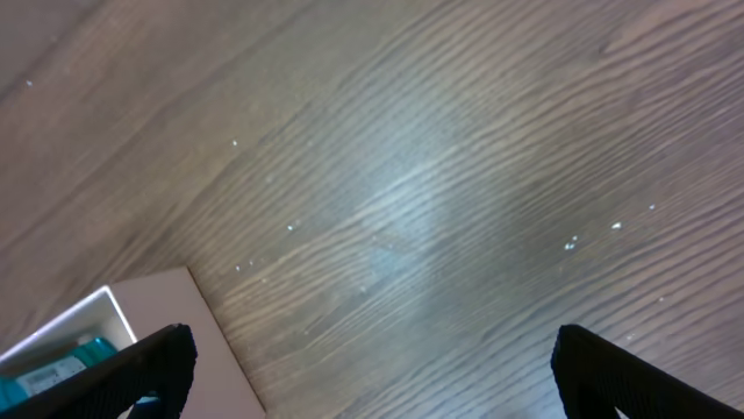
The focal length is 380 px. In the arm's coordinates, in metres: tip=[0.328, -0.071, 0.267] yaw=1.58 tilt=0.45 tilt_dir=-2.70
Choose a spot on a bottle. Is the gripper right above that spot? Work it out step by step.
Bottle: at (19, 388)
Going straight down, the gripper lands at: (426, 237)
Gap right in the image: about -0.367 m
Gap up in the image: about -0.140 m
Image right, in the arm's axes = (cos(yaw), sin(yaw)) = (cos(1.58), sin(1.58)) = (-0.009, 1.000)
Image up, in the arm's axes = (-sin(yaw), cos(yaw)) = (-1.000, -0.009)
Move = gap right * image right + gap up * image up = -0.367 * (-0.009, 1.000) + (-0.140) * (-1.000, -0.009) = (0.143, -0.366) m
Target = tip + move = (0.328, -0.071) + (0.143, -0.366) = (0.471, -0.437) m
Length of the move = sqrt(0.143^2 + (-0.366)^2) = 0.393 m
Lined up (within 0.02 m)? 0.393 >= 0.02, so no
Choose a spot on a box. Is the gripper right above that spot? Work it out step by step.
Box: at (133, 307)
Going straight down, the gripper lands at: (426, 237)
Gap right in the image: about -0.251 m
Gap up in the image: about -0.060 m
Image right, in the arm's axes = (cos(yaw), sin(yaw)) = (cos(1.58), sin(1.58)) = (-0.009, 1.000)
Image up, in the arm's axes = (-sin(yaw), cos(yaw)) = (-1.000, -0.009)
Move = gap right * image right + gap up * image up = -0.251 * (-0.009, 1.000) + (-0.060) * (-1.000, -0.009) = (0.062, -0.250) m
Target = tip + move = (0.328, -0.071) + (0.062, -0.250) = (0.390, -0.321) m
Length of the move = sqrt(0.062^2 + (-0.250)^2) = 0.258 m
Lined up (within 0.02 m)? 0.258 >= 0.02, so no
